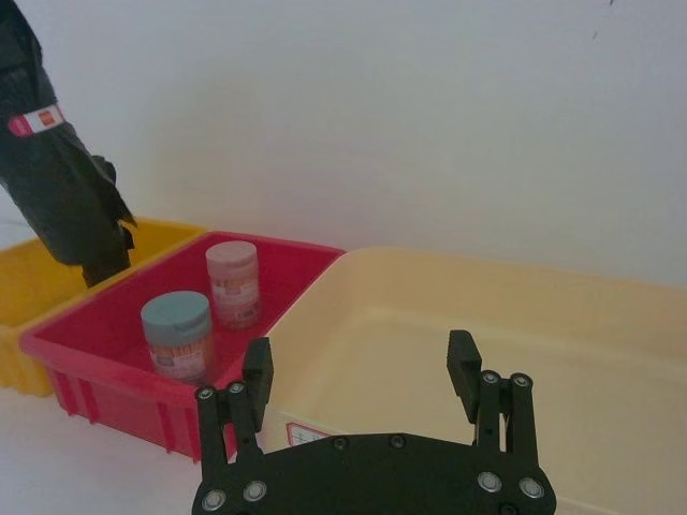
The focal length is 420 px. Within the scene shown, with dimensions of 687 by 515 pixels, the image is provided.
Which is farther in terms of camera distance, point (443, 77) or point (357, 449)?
point (443, 77)

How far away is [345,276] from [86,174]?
0.235m

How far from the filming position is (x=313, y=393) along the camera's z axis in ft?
1.153

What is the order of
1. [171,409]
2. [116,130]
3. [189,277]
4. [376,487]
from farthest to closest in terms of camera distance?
[116,130] → [189,277] → [171,409] → [376,487]

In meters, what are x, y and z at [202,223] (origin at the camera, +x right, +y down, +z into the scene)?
(-0.195, -0.046, 0.575)

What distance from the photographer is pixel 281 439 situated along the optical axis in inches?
9.18

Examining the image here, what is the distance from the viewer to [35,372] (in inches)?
12.90

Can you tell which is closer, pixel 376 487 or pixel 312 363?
pixel 376 487

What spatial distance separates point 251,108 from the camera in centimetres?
48.9

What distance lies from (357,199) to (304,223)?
0.077m

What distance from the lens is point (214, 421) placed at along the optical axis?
13.9 centimetres

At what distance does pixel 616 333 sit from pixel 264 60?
449 millimetres

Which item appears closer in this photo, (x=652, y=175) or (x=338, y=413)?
(x=338, y=413)

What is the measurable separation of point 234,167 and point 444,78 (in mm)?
270

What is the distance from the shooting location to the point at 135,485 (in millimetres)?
276

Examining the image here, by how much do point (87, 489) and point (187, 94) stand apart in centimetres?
42.2

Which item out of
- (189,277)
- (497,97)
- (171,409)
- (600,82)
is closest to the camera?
(171,409)

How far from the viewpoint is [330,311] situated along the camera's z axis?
39.4 centimetres

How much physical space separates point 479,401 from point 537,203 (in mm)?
335

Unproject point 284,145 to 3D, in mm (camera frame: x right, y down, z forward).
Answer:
(-71, -131, 493)

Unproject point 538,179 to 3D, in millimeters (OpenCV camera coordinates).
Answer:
(191, -77, 417)

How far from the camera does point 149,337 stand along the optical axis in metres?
0.304

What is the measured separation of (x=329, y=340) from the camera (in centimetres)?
39.5
